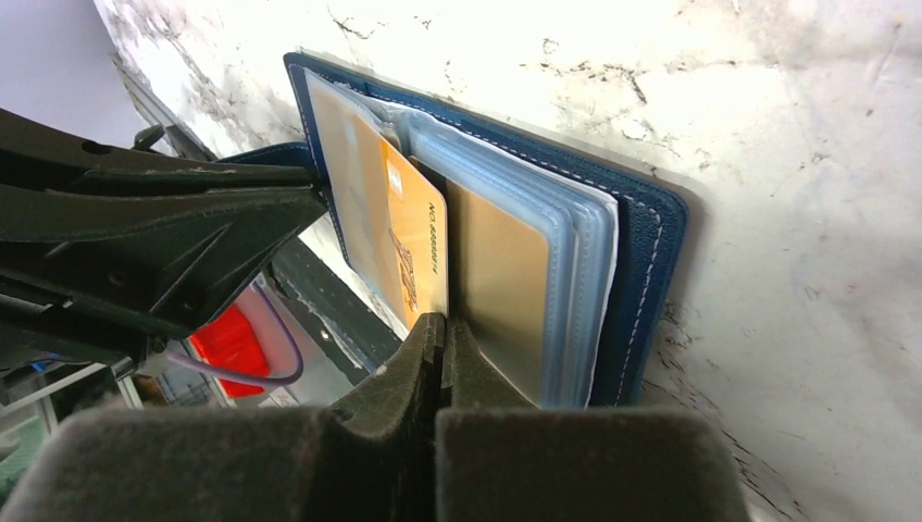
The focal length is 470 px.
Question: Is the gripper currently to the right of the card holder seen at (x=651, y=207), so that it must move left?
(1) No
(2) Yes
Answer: 1

